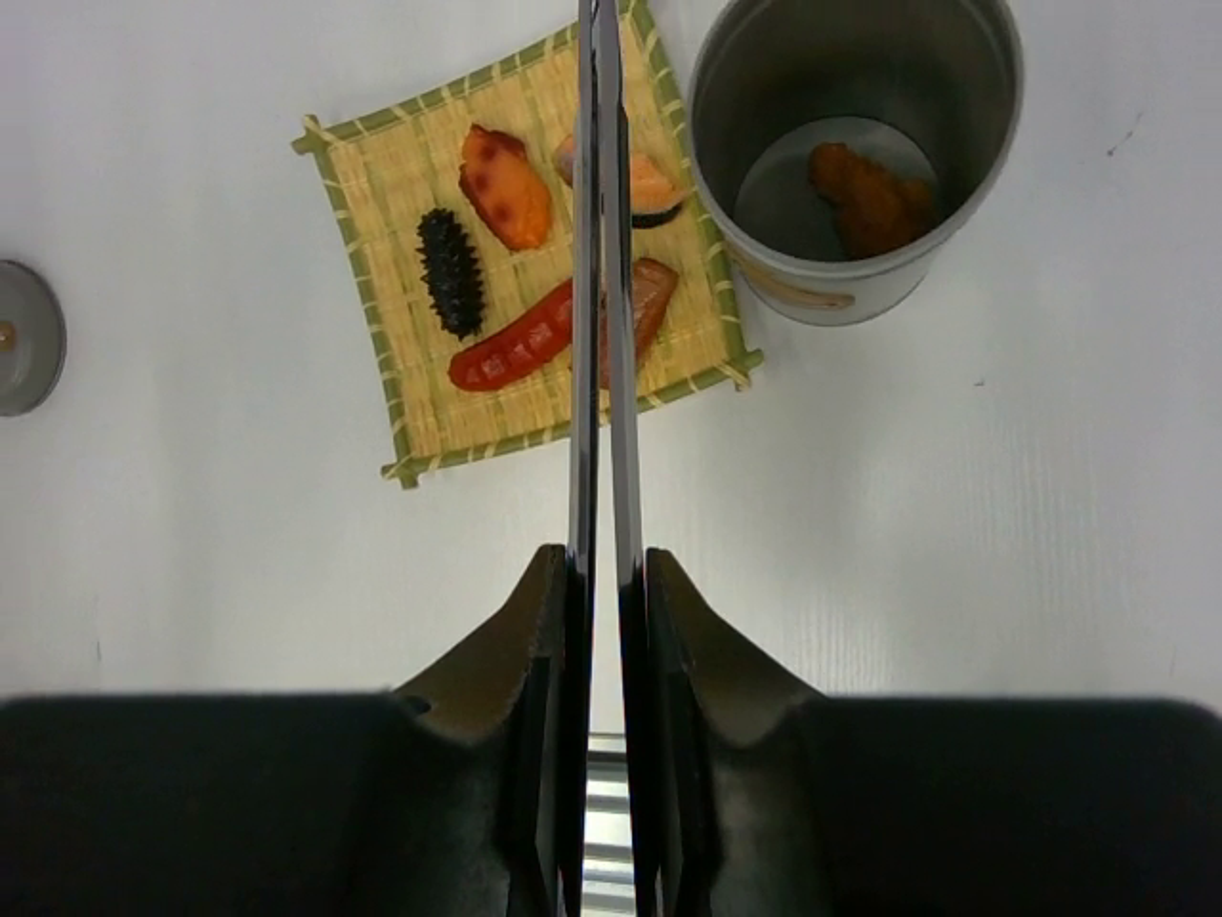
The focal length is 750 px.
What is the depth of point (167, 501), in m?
0.50
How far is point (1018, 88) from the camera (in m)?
0.22
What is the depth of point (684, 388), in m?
0.39
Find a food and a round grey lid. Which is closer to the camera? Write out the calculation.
Food: pixel (503, 186), depth ≈ 40.0 cm
Round grey lid: pixel (31, 319), depth ≈ 50.1 cm
Comparison: 40.0 < 50.1
Closer to the camera: food
